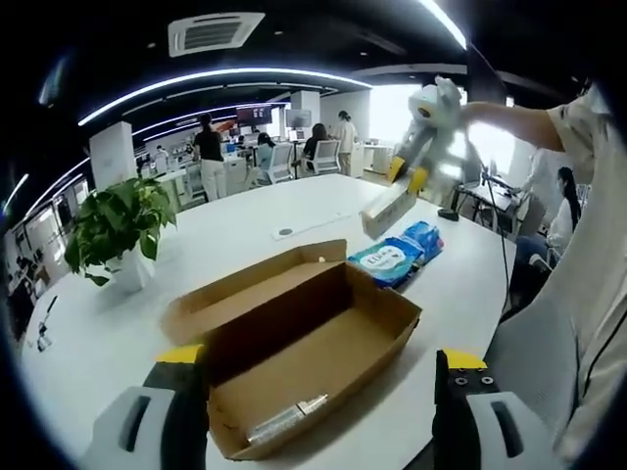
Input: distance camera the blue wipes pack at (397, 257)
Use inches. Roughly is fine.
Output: 17 in
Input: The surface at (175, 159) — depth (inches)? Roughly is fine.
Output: 146 in
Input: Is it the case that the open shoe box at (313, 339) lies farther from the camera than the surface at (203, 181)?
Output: no
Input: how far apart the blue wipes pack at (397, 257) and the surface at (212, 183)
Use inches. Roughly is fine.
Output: 106 in
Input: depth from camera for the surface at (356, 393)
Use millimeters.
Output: 234 mm
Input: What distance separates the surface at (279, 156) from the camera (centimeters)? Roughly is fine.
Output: 248 cm
